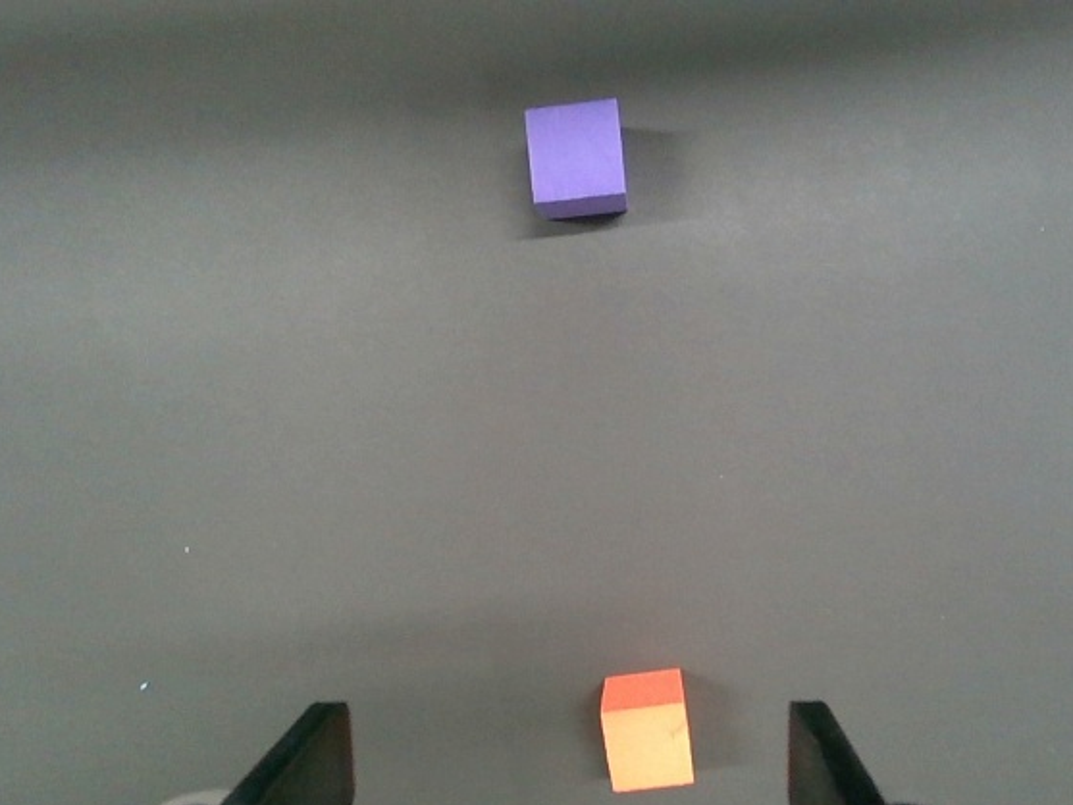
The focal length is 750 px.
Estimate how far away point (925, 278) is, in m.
0.537
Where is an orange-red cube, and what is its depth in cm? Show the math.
Location: (646, 732)
Opposite edges: (638, 672), (652, 790)
Span in pixels = sqrt((652 - 638)^2 + (790 - 672)^2) = 119 px
Actual span ≈ 8.6 cm
Depth = focal length * actual span / span in pixels = 750 * 8.6 / 119 = 54.2 cm
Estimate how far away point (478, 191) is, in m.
0.547
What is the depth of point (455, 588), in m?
0.591
